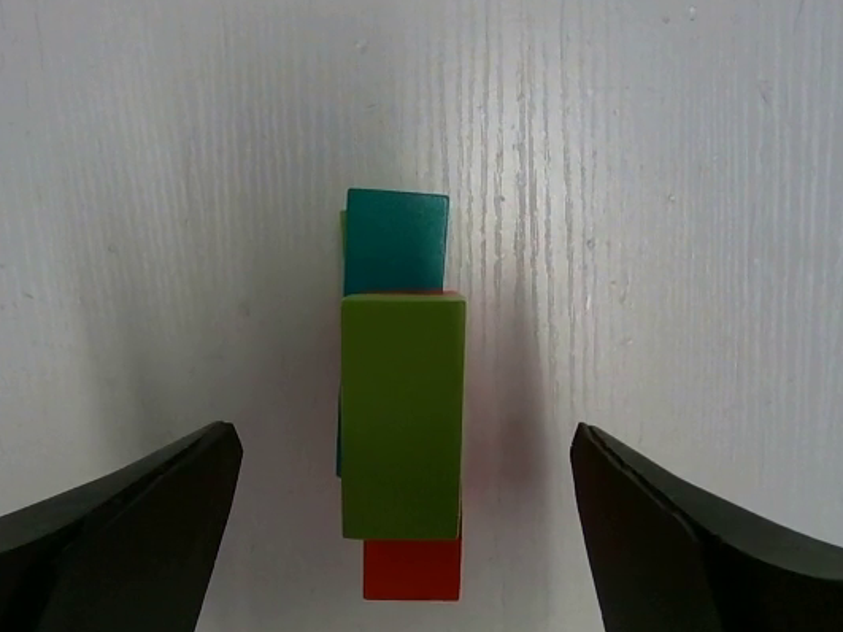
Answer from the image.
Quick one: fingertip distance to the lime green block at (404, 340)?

I'd put it at 3.7 centimeters.

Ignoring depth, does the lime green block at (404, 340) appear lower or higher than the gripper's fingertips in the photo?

In the photo, the lime green block at (404, 340) appears higher than the gripper's fingertips.

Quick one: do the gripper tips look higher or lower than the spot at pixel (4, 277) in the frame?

The gripper tips are lower in the frame.

